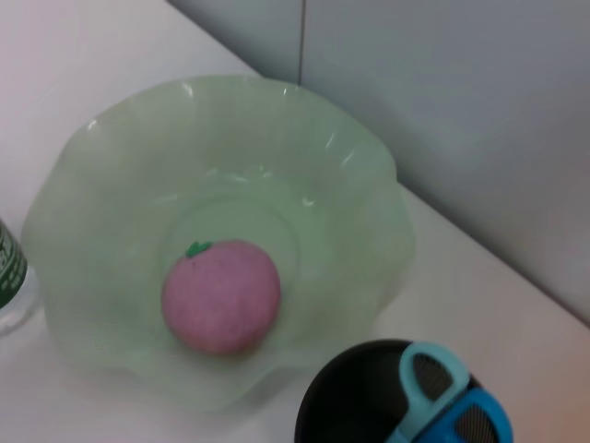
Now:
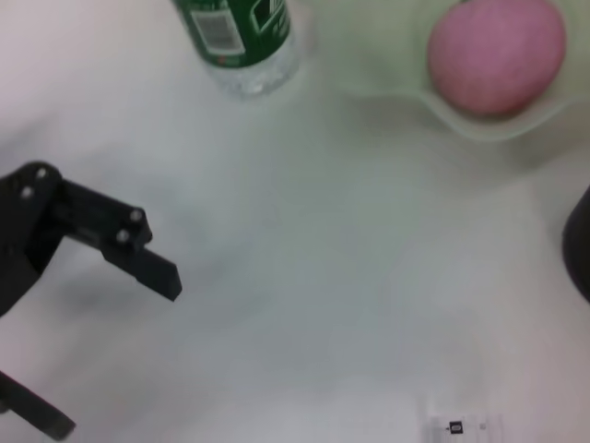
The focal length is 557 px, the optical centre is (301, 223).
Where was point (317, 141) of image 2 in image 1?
[58, 388]
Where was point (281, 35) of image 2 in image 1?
[14, 287]
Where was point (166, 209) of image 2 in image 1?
out of view
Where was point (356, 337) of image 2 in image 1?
out of view
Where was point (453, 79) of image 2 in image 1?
[182, 331]
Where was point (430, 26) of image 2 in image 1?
[174, 257]
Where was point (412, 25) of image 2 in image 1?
[158, 256]
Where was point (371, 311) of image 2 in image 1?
out of view
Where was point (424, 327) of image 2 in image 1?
out of view
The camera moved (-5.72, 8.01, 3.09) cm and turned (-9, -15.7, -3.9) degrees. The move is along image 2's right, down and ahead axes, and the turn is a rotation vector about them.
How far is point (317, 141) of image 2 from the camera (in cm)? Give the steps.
In image 1: (58, 388)
Lens distortion: small
With the camera's turn undone = (58, 388) rotated by (9, 15.7, 3.9) degrees = (222, 277)
Parallax in y = 277 − 141 = 136 px
Pixels from centre = 277 − 223 = 54 px
Depth = (focal length × move down − pixels from centre × move ahead) / parallax = (557 × 8.01 − 54 × 3.09) / 136 = (4461.57 − 166.86) / 136 = 4294.71 / 136 = 31.6 cm
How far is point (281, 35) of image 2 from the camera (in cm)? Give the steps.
In image 1: (14, 287)
Lens distortion: small
With the camera's turn undone = (14, 287) rotated by (9, 15.7, 3.9) degrees = (187, 184)
Parallax in y = 184 − 35 = 149 px
Pixels from centre = 184 − 223 = -39 px
Depth = (focal length × move down − pixels from centre × move ahead) / parallax = (557 × 8.01 − (-39) × 3.09) / 149 = (4461.57 − (-120.51)) / 149 = 4582.08 / 149 = 30.8 cm
